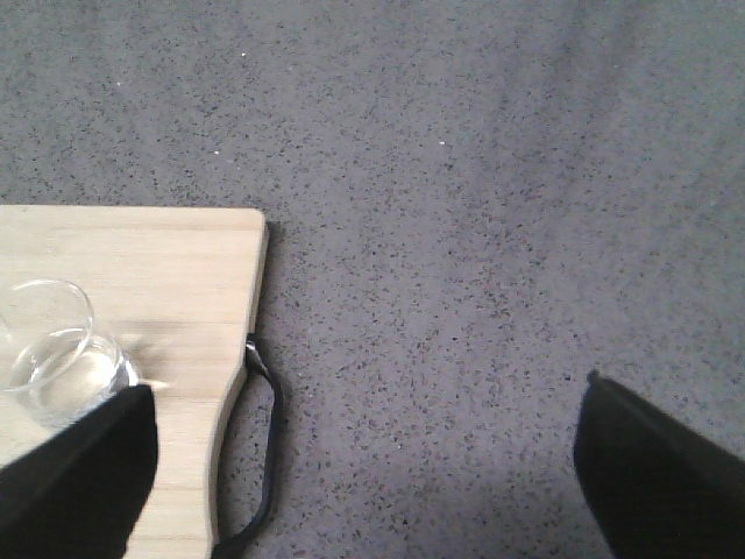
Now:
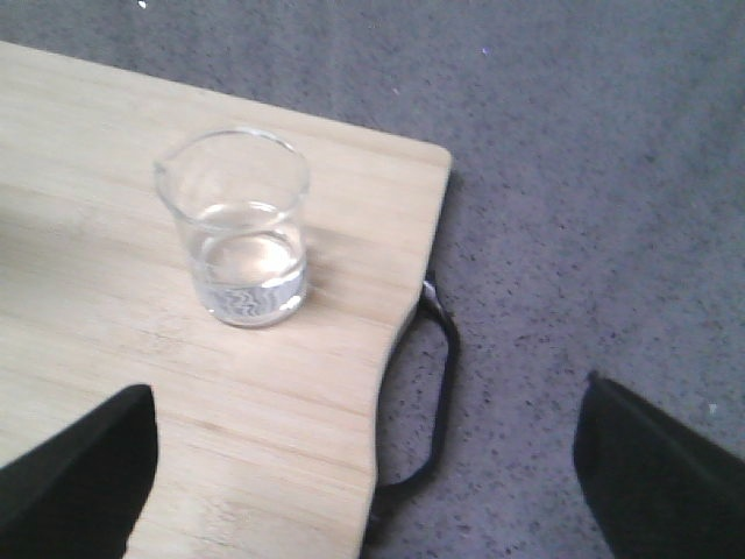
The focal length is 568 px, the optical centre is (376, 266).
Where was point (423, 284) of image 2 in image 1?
[246, 349]
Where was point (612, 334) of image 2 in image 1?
[418, 345]
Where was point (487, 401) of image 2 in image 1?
[314, 436]
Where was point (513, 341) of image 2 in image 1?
[335, 374]
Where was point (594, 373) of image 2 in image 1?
[403, 385]
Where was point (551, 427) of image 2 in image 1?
[368, 445]
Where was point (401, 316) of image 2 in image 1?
[225, 386]
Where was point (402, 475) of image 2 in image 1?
[244, 524]
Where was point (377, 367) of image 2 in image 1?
[206, 440]
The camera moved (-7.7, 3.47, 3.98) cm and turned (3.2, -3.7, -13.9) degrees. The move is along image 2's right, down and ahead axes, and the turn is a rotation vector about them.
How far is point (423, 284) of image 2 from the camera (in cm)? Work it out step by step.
Same point in image 1: (246, 349)
Lens distortion: small
With the camera's turn undone = (246, 349) rotated by (-3.2, 3.7, 13.9) degrees = (263, 351)
Disparity in x = 263 - 423 = -160 px
Pixels from centre = 263 - 376 = -113 px
Depth = (focal length * move right - pixels from centre * move ahead) / disparity = (568 * (-7.7) - (-113) * 3.98) / (-160) = (-4373.6 - (-449.74)) / (-160) = -3923.86 / (-160) = 24.5 cm
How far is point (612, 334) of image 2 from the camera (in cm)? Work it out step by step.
Same point in image 1: (418, 345)
Lens distortion: small
With the camera's turn undone = (418, 345) rotated by (-3.2, 3.7, 13.9) degrees = (431, 390)
Disparity in x = 431 - 612 = -181 px
Pixels from centre = 431 - 376 = 55 px
Depth = (focal length * move right - pixels from centre * move ahead) / disparity = (568 * (-7.7) - 55 * 3.98) / (-181) = (-4373.6 - 218.9) / (-181) = -4592.5 / (-181) = 25.4 cm
